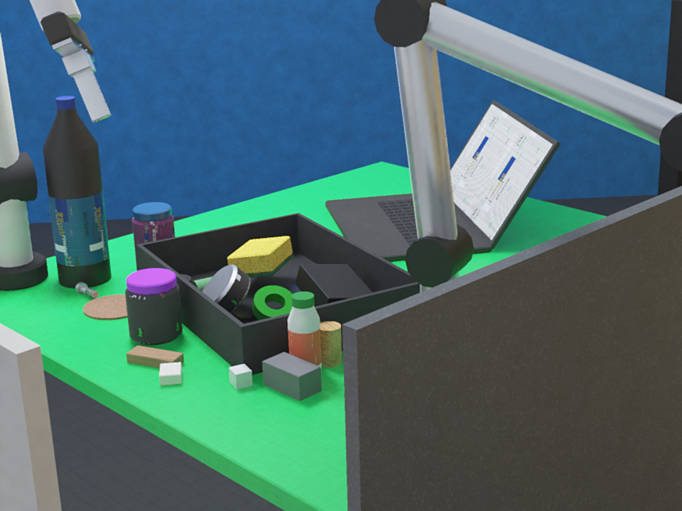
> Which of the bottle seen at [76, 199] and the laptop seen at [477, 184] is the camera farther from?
laptop
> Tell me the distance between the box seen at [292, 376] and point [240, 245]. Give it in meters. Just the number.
0.51
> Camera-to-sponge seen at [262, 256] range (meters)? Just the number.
1.78
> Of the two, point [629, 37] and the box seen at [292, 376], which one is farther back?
point [629, 37]
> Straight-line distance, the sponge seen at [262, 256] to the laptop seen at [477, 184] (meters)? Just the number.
0.55
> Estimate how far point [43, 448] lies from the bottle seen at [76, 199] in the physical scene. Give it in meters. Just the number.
1.00
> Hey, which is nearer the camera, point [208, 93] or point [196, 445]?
point [196, 445]
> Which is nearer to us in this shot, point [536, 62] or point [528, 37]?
point [536, 62]
